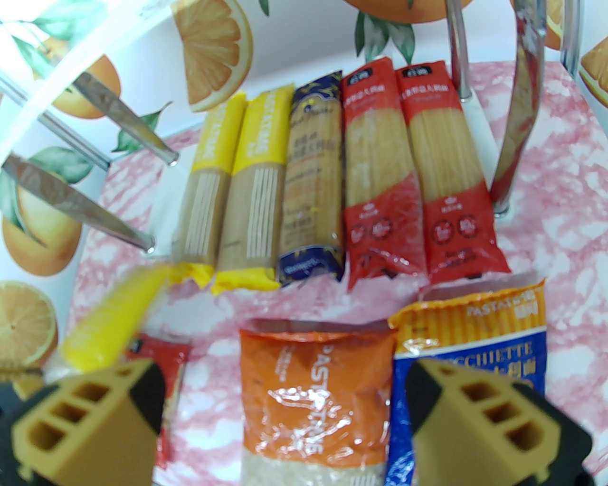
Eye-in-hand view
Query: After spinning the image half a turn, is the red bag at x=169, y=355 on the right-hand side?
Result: Yes
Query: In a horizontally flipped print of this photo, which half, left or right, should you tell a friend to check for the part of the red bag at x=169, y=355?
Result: Right
